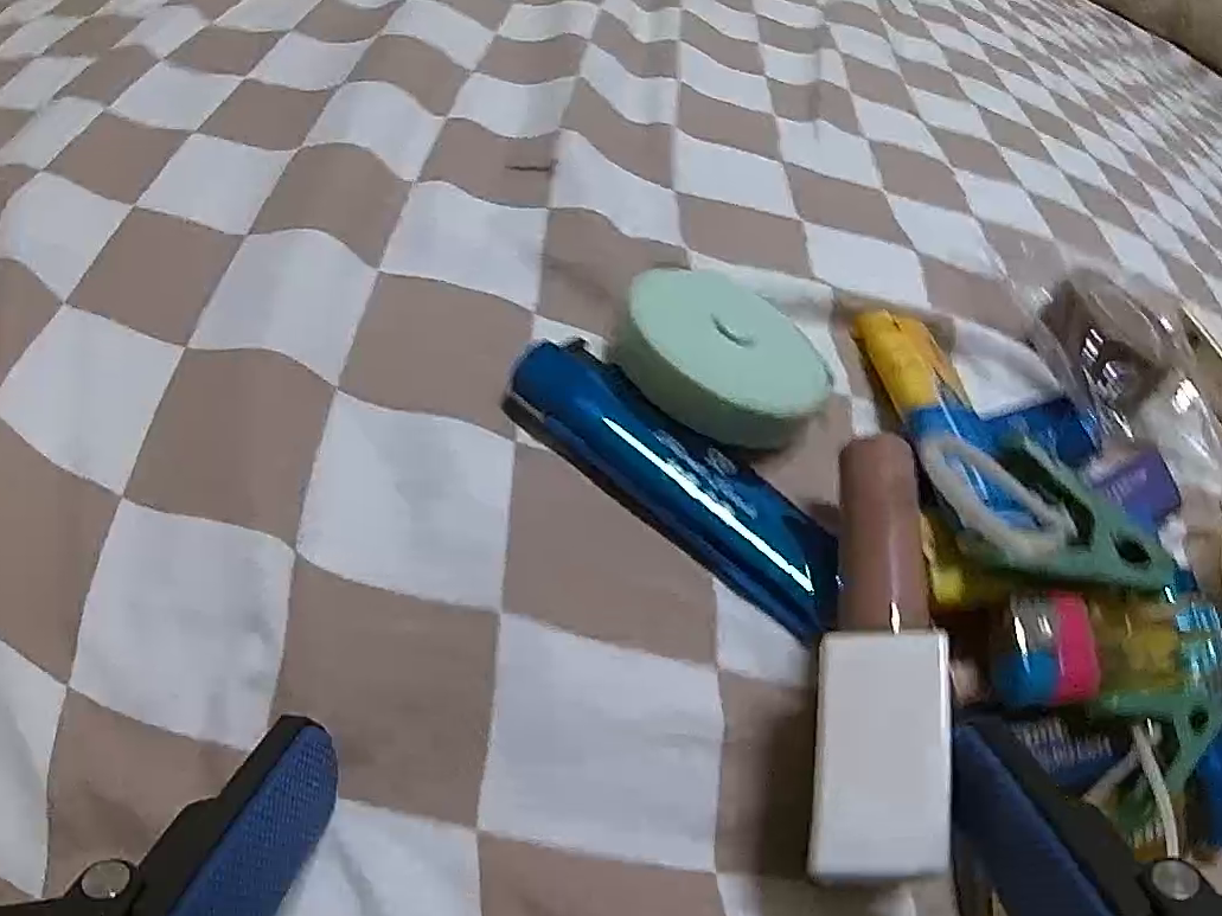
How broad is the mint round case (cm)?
4.1cm.
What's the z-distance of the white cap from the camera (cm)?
9.9cm.
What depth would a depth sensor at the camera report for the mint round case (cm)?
12.6cm.
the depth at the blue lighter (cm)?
11.8cm.
